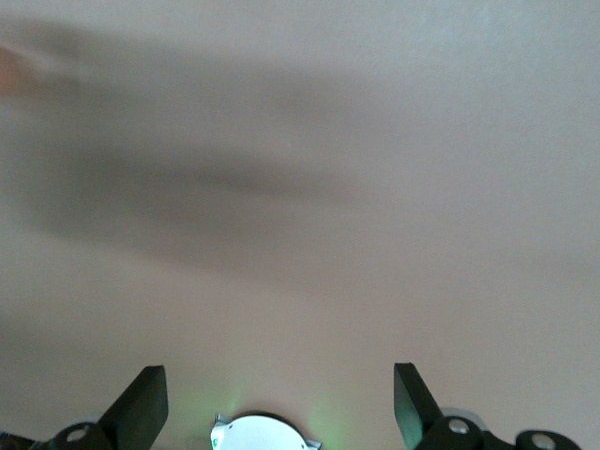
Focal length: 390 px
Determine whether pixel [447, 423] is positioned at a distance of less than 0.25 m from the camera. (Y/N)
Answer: Y
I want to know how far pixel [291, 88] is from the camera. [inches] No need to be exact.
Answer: 16 in from the camera.
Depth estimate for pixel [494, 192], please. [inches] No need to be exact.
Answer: It's roughly 17 in from the lens.
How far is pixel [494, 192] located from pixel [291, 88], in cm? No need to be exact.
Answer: About 25 cm, straight-line.
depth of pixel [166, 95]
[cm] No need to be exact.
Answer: The depth is 44 cm.
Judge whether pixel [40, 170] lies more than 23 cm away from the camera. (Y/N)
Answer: Y
